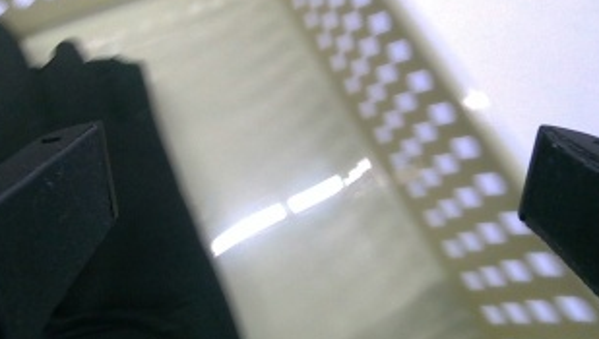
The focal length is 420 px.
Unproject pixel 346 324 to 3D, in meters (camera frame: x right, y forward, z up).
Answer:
(0.020, 0.188, -0.068)

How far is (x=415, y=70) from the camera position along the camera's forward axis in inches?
6.38

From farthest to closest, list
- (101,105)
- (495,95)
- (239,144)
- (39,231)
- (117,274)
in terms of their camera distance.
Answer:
(495,95)
(239,144)
(101,105)
(117,274)
(39,231)

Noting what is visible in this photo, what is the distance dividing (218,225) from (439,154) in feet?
0.338

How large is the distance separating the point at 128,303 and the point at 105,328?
0.036 feet

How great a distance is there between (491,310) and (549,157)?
0.122m

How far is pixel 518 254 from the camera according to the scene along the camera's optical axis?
5.94 inches

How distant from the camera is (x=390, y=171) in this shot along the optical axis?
0.687 ft

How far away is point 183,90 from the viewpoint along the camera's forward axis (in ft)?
0.724

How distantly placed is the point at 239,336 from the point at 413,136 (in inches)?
4.21

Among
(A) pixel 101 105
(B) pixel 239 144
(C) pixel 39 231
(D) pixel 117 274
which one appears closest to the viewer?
(C) pixel 39 231

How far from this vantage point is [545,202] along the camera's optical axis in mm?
80

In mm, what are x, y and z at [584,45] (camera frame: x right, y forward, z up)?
(177, 260, 77)

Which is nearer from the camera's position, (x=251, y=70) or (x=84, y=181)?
(x=84, y=181)

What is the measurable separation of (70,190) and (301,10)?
0.611ft

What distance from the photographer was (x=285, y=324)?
186 millimetres

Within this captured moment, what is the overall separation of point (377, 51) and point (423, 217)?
0.261 ft

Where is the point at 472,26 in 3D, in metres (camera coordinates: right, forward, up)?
(0.107, 0.257, 0.089)

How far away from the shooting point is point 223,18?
0.240 m

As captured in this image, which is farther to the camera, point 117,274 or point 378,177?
point 378,177

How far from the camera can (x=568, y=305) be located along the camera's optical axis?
0.456 feet

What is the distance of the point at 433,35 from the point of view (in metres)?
0.252

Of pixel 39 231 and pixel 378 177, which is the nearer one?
pixel 39 231
